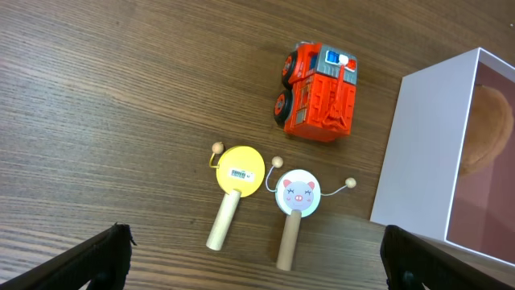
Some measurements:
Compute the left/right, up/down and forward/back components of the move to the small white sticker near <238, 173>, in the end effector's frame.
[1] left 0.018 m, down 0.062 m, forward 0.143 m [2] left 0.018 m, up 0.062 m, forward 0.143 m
[1] left 0.018 m, down 0.062 m, forward 0.143 m

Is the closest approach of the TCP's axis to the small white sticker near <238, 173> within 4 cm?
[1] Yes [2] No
[2] No

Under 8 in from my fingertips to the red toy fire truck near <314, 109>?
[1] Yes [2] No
[1] Yes

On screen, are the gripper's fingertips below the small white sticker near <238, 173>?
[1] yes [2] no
[1] yes

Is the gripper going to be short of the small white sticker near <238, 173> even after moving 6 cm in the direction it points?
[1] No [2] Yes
[2] Yes

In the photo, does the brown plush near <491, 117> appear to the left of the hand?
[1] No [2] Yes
[1] No

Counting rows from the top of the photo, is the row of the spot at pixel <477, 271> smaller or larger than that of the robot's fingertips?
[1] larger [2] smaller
[1] larger

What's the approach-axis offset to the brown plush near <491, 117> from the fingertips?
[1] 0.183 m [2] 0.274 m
[1] 0.183 m

